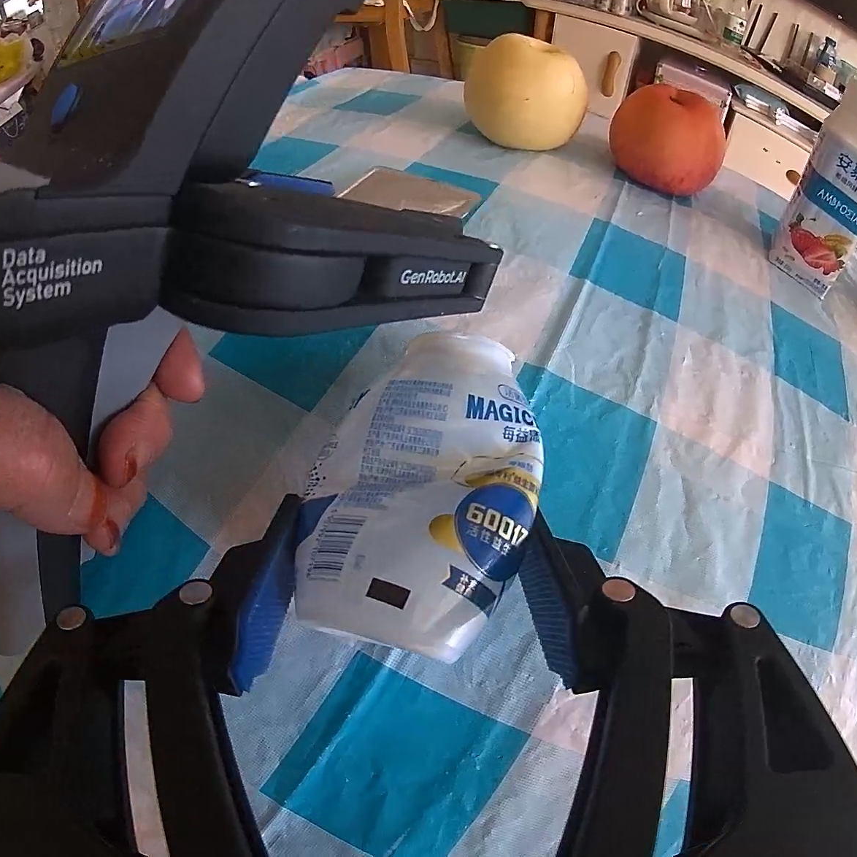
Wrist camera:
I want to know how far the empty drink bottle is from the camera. 9.8 cm.
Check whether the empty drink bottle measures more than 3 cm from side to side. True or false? True.
